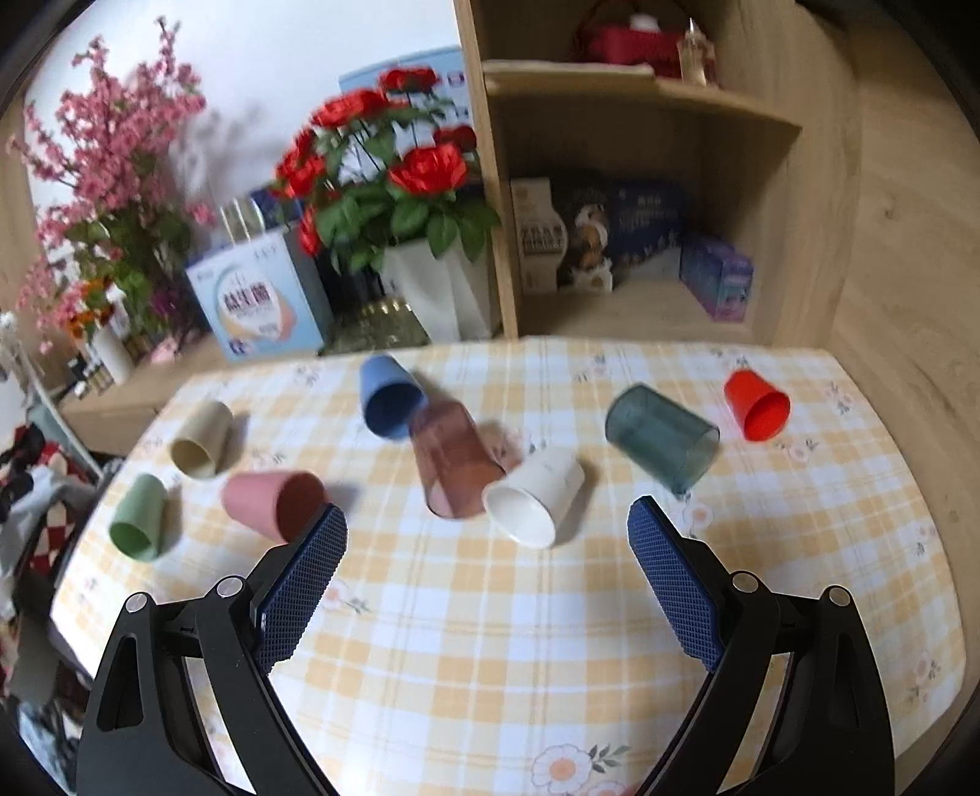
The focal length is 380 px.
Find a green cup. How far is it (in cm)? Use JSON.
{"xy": [665, 438], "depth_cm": 28.4}
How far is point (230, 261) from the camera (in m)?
0.542
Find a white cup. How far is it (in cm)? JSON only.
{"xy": [559, 479], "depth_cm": 27.8}
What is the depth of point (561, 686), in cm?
20.1
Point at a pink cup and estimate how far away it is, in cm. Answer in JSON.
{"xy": [246, 498], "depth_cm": 28.8}
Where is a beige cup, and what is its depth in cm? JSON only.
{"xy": [195, 449], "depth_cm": 39.6}
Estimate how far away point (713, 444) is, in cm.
28.9
